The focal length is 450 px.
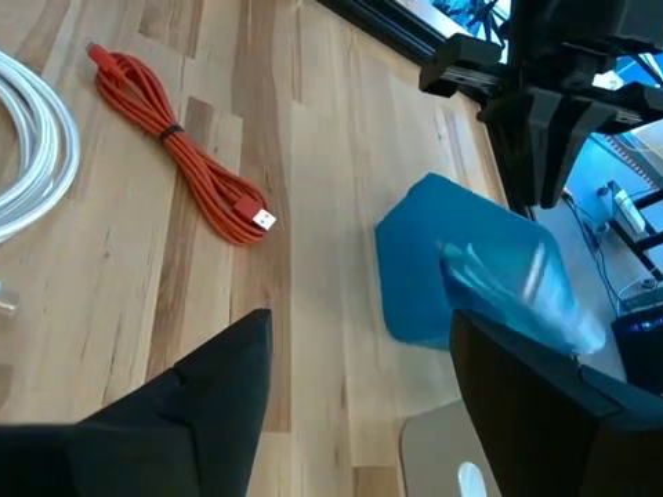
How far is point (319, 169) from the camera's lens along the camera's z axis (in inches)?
14.80

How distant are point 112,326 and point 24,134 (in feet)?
0.365

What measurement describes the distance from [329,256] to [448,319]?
0.099m

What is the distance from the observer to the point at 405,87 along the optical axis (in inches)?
20.75

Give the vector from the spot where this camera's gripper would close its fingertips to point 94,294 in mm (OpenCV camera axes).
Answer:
(-132, 5, 119)

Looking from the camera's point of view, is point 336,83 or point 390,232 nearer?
point 390,232

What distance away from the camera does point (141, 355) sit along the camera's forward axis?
0.755ft

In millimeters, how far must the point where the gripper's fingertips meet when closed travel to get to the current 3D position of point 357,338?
217

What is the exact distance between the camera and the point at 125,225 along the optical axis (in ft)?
0.832

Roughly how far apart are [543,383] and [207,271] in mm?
231

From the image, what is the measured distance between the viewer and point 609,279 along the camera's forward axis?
110.96 inches

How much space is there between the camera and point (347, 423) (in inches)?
11.26

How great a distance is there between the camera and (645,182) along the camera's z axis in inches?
154.50

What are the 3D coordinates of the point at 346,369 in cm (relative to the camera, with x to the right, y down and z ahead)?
(1.0, 8.2, 30.4)

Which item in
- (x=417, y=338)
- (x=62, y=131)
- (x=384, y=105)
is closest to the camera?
(x=62, y=131)

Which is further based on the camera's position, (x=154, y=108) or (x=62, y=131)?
(x=154, y=108)

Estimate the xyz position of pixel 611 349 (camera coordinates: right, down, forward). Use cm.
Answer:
(155.1, 56.3, 248.3)

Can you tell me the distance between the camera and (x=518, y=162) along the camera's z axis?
31.9 cm

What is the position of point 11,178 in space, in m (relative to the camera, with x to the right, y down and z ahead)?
(-0.166, -0.036, 0.228)

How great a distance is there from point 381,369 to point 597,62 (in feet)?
0.834

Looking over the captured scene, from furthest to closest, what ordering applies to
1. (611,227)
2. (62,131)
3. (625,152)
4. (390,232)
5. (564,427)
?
(625,152)
(611,227)
(390,232)
(62,131)
(564,427)

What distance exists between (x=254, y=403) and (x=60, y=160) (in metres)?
0.212

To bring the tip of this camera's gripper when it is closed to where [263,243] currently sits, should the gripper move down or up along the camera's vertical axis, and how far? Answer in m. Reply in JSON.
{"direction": "up", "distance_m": 0.022}

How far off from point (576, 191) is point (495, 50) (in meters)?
3.259

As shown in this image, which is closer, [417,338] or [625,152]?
[417,338]

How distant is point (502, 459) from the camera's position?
8.3 centimetres

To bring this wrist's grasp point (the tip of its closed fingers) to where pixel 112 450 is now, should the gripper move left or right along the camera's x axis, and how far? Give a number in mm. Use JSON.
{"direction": "left", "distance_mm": 29}
